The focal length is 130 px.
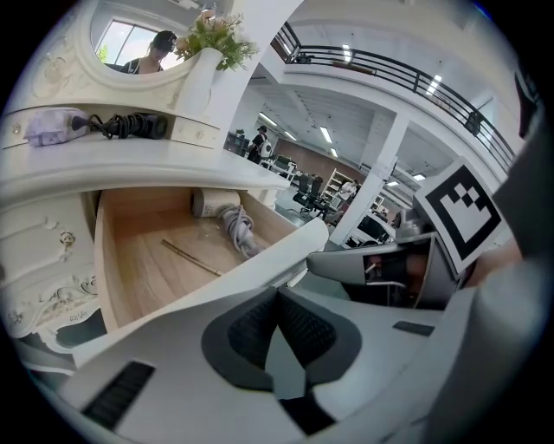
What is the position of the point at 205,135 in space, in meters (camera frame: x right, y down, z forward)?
(-0.241, -0.286, 0.371)

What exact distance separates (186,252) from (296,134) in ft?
17.573

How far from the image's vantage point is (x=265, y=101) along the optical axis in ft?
10.859

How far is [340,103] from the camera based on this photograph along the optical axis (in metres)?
2.067

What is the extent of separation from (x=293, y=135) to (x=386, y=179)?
3872 millimetres

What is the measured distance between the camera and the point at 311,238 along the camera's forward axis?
0.195m

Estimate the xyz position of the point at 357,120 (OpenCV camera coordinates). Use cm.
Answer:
(191.8, -231.8, 235.6)

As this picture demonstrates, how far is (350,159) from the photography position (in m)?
4.191

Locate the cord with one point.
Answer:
[235,227]

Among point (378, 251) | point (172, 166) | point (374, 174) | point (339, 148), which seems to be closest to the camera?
point (378, 251)

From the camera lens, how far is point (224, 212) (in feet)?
0.917

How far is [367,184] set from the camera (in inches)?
66.26

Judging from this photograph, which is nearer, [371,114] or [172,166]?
[172,166]

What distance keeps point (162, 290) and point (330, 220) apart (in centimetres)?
247.0

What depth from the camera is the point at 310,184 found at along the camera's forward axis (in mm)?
3264

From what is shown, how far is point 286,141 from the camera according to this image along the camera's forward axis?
4.836 metres

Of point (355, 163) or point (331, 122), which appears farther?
point (355, 163)

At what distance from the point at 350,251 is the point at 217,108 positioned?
0.701 m
